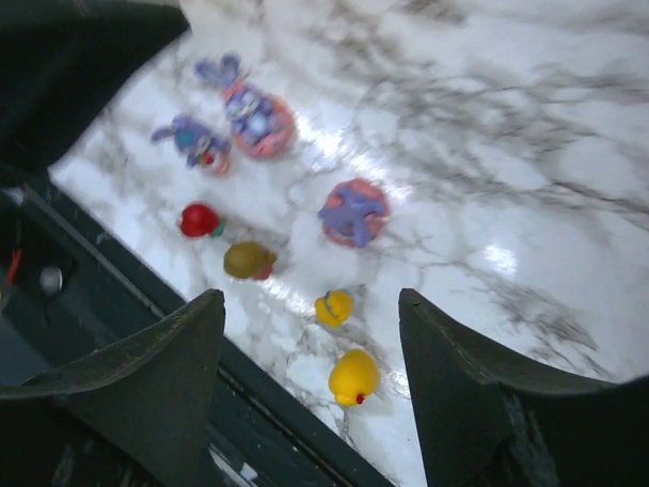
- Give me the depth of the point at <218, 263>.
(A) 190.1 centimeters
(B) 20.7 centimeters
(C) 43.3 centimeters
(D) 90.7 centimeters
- (C)
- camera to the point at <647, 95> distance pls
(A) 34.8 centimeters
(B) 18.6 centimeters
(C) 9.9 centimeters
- (A)
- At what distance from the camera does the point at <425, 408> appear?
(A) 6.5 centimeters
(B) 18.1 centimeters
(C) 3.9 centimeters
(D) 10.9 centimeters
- (D)
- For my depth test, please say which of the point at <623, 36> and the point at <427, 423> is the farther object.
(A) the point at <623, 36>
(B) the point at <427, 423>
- (A)
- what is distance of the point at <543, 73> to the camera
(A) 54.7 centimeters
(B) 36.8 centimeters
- (B)
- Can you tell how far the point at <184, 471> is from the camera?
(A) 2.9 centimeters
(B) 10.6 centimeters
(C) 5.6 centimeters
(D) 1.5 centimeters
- (B)
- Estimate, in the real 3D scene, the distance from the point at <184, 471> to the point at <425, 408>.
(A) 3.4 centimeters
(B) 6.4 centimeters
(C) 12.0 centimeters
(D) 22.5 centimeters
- (B)
